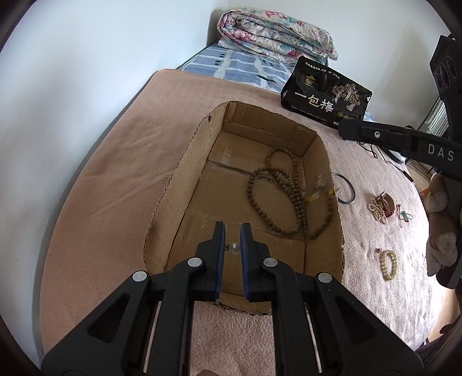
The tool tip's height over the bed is 7.0 cm.
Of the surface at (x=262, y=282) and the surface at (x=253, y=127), the surface at (x=262, y=282) is higher.
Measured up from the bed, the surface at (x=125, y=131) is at 0.0 cm.
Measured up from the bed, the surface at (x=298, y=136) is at 4.0 cm.
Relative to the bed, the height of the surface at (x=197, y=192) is 0.0 cm.
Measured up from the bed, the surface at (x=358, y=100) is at 10.9 cm.
